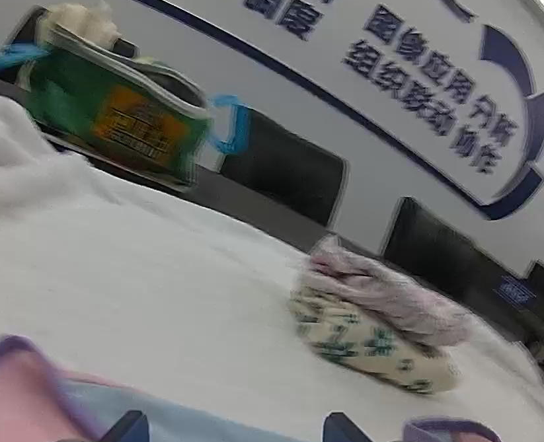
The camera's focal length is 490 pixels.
How far away does the point at (458, 100) sit from the point where this was shot? 307.1 centimetres
Range to the point at (414, 59)? 289.9 centimetres
Which would the camera see as farther away: the point at (320, 339) or the point at (463, 110)? the point at (463, 110)
What is the distance between the camera and the point at (43, 370)? 20.1 centimetres
Check whether the point at (63, 99) lies at a greater depth than the point at (9, 141). yep
Judging from the image, how far is the point at (414, 59) from the point at (458, 100)? 43.1 centimetres
How far does the point at (320, 339) sit from the point at (463, 110)? 307.8 centimetres
